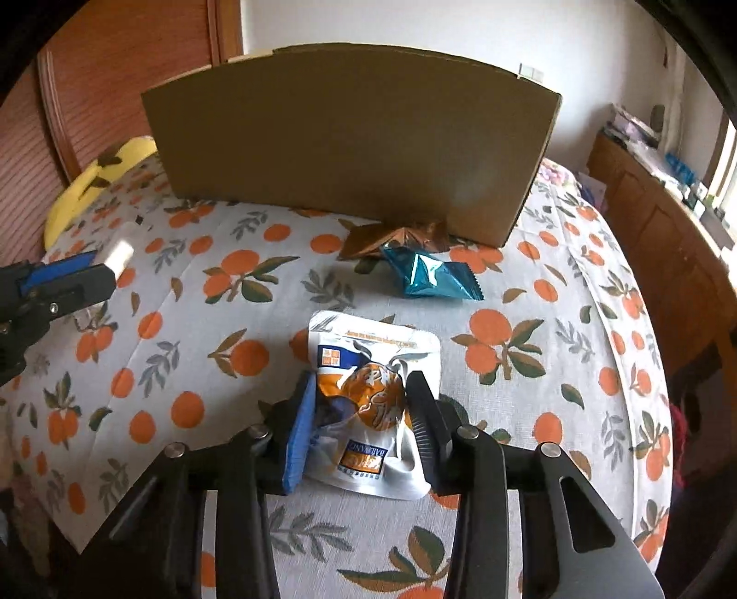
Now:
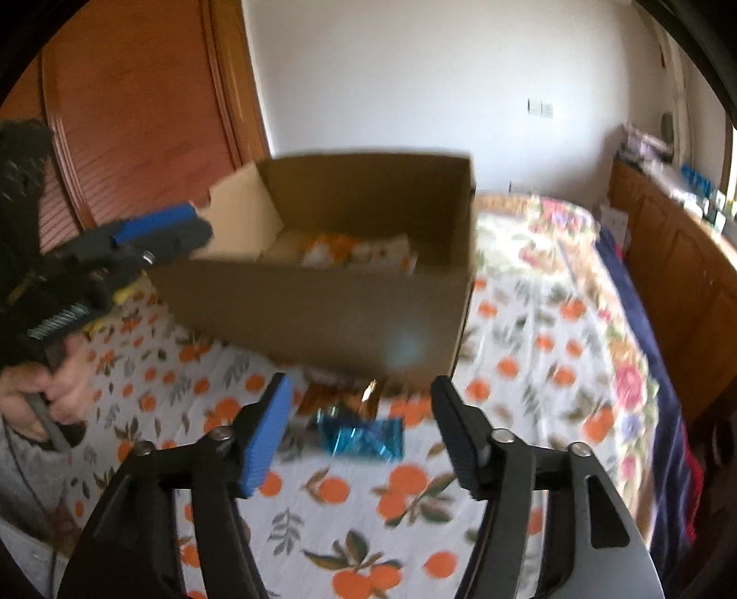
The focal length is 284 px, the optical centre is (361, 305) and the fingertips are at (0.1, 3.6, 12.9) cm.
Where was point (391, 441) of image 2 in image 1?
[463, 280]
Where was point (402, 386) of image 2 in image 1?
[460, 230]
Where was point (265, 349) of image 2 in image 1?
[286, 203]
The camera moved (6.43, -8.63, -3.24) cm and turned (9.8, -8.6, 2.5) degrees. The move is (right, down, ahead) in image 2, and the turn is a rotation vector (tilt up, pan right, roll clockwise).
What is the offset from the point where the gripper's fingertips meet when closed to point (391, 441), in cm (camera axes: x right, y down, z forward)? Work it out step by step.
Match in image 1: (463, 280)
Lens distortion: small
With the camera's turn undone = (463, 280) rotated by (-9.8, 8.6, -2.5) degrees = (514, 323)
Shift in x = 514 - 391 = 123 px
Pixels from centre = 514 - 361 = 153 px
Depth = (focal length * move right - pixels from centre * move ahead) / shift = (284 * 6.43 - 153 * (-3.24)) / 123 = (1826.12 - (-495.72)) / 123 = 2321.84 / 123 = 18.9 cm
Right of the camera: about 2.2 cm
Down from the camera: about 9.9 cm
Offset = (right, down, depth) - fingertips = (2.2, 9.9, 18.9) - (0.1, 3.6, 12.9) = (2.1, 6.3, 6.0) cm
Between the fingers? no
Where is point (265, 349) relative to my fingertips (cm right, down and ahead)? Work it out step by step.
Match in image 1: (286, 203)
Lens distortion: too large to triangulate
Depth: about 24.5 cm
Right of the camera: about -8.7 cm
Down from the camera: about 3.9 cm
Offset = (right, down, depth) - fingertips = (-8.7, 3.9, 24.5) - (0.1, 3.6, 12.9) = (-8.8, 0.3, 11.6) cm
Between the fingers? no
